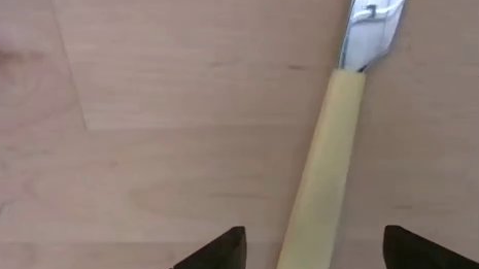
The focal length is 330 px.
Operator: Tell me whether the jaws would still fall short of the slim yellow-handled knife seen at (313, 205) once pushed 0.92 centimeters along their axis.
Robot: yep
